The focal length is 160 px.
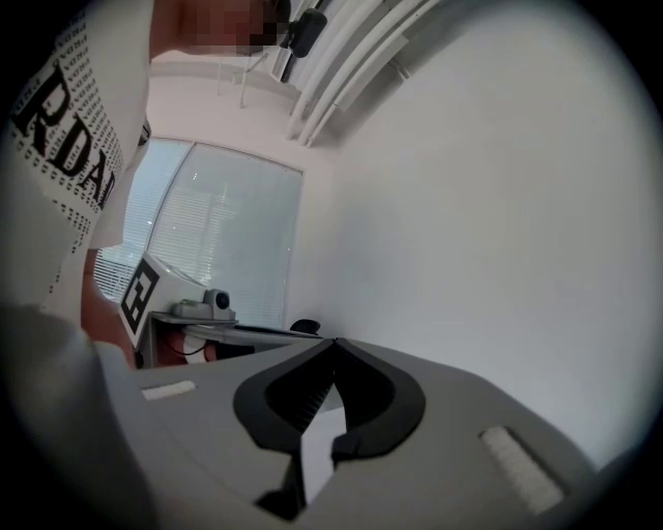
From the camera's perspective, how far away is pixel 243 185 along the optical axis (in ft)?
3.87

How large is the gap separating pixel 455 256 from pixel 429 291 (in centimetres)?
17.0

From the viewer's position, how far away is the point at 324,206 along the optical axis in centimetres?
155.8

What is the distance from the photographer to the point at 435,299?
53.0 centimetres

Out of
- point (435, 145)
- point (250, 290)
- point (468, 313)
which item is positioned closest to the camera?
point (468, 313)

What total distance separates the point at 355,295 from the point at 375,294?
0.18m

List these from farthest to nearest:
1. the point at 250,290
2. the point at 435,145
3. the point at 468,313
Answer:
the point at 250,290
the point at 435,145
the point at 468,313

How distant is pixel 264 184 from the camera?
1.27 meters

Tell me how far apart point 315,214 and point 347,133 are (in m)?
1.09

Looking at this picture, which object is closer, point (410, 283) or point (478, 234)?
point (478, 234)

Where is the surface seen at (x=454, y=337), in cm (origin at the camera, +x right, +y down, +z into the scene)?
(42.3, 26.6, 43.3)

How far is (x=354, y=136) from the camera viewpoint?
133.5 cm

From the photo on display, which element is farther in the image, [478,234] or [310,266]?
[310,266]

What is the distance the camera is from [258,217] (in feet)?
3.99

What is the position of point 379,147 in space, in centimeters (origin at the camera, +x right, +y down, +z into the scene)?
(33.4, -82.6, 95.4)

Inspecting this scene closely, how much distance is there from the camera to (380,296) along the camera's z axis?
2.593ft

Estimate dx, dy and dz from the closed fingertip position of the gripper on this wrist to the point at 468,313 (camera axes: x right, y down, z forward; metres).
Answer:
(0.457, 0.118, 0.302)

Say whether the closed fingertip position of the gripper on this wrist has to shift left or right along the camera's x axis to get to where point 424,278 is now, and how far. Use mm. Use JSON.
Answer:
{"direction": "right", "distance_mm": 382}

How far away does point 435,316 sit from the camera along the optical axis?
0.52 metres

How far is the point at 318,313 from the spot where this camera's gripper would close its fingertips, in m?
1.32

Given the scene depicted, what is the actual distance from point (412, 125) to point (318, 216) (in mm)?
1085

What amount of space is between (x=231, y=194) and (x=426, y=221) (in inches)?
55.83

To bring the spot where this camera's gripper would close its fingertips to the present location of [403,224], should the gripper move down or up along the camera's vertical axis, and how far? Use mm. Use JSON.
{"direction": "up", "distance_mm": 241}

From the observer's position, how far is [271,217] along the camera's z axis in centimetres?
127.6

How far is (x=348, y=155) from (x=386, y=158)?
0.67 meters

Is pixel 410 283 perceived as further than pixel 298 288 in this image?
No

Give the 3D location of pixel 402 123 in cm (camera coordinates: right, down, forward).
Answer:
(44.2, -88.6, 75.4)
